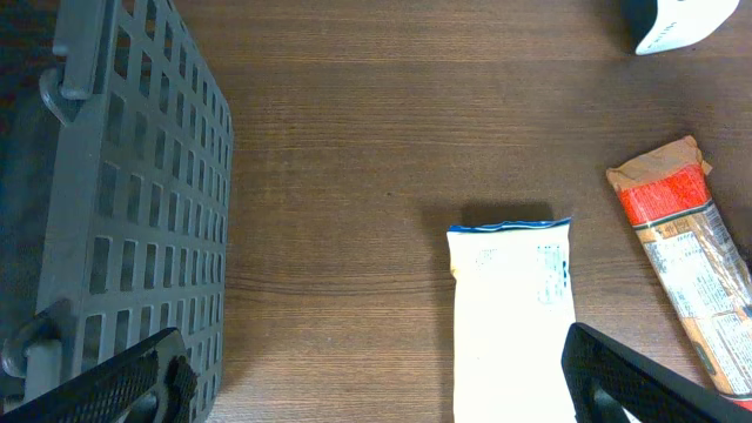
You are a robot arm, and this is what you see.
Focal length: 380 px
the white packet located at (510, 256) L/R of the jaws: right
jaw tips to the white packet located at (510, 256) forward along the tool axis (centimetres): 25.4
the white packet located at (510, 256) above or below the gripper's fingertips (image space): above
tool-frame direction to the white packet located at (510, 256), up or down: down
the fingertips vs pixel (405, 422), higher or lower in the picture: higher
